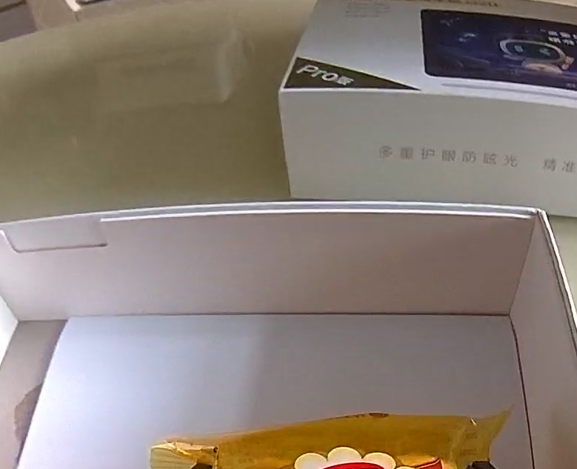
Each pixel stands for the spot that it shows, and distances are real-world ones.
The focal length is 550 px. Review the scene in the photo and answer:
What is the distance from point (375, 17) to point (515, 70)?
4.03 inches

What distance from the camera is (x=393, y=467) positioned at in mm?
111

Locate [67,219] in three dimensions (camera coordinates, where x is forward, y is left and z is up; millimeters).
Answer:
(212, 88, 9)

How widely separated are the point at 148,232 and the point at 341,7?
0.22m

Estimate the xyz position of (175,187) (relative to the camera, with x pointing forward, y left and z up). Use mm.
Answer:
(327, 67, 29)

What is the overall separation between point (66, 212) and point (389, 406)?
0.23m

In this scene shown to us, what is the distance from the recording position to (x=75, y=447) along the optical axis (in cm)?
20.0

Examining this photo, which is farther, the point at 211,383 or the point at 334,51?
the point at 334,51

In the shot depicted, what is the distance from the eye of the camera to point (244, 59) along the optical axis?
451 mm

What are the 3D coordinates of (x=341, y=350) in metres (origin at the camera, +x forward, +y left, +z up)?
(0.217, -0.021, -0.046)

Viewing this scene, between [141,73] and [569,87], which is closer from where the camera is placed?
[569,87]

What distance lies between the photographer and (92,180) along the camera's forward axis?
1.144 feet

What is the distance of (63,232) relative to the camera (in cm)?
21.6

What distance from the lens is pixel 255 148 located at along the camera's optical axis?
0.35 m

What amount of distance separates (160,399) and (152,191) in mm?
151

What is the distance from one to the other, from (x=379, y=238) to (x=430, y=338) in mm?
49

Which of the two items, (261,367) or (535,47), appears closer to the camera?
(261,367)

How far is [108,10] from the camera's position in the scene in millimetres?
1258

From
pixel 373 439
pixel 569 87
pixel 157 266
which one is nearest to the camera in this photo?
pixel 373 439

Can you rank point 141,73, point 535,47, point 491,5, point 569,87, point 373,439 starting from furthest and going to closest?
point 141,73, point 491,5, point 535,47, point 569,87, point 373,439

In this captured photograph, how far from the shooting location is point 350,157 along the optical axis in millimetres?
276

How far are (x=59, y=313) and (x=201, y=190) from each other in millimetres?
111

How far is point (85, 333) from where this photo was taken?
0.24m
